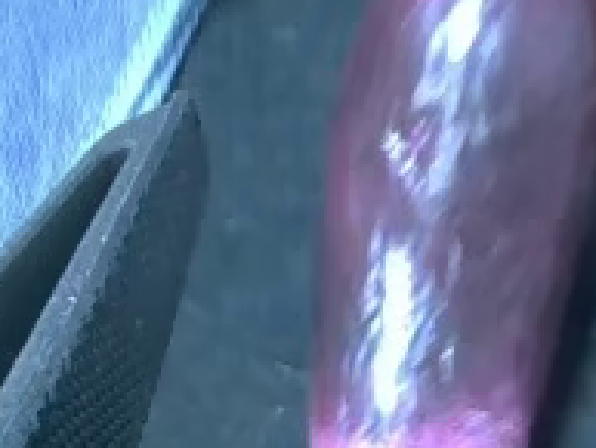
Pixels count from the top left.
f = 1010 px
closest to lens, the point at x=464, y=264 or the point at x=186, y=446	the point at x=464, y=264
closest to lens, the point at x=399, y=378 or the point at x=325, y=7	the point at x=399, y=378
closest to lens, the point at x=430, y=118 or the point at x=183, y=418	the point at x=430, y=118
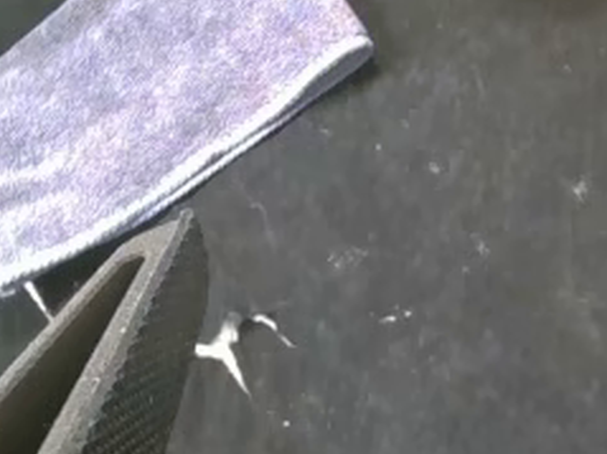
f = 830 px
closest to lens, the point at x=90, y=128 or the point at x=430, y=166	the point at x=430, y=166
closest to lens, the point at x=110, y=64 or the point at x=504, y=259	the point at x=504, y=259
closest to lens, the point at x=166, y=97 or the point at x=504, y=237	the point at x=504, y=237
